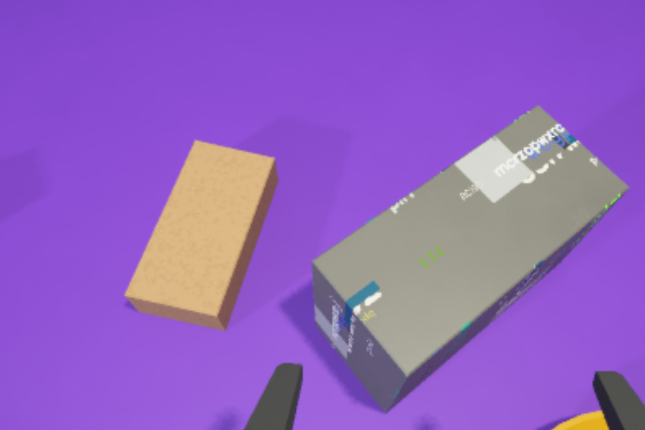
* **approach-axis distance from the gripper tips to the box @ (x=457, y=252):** 88 millimetres
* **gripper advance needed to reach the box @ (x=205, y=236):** 140 millimetres
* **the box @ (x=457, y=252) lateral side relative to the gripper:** right
